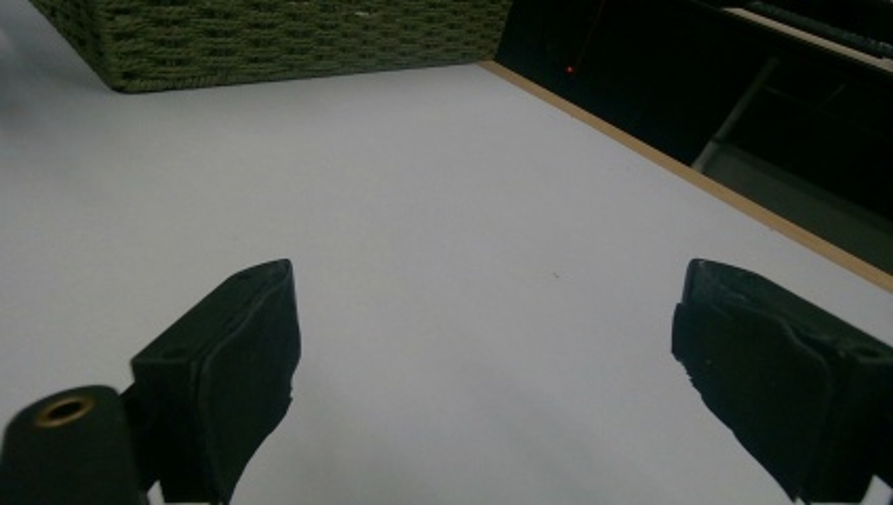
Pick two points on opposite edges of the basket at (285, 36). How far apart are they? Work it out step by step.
Real size ~ 37.1 cm
Edges: (74, 46), (498, 46)
Size in pixels = 498 - 74 = 424 px
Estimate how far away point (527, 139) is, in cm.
38.5
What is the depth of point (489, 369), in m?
0.19
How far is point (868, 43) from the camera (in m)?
1.07
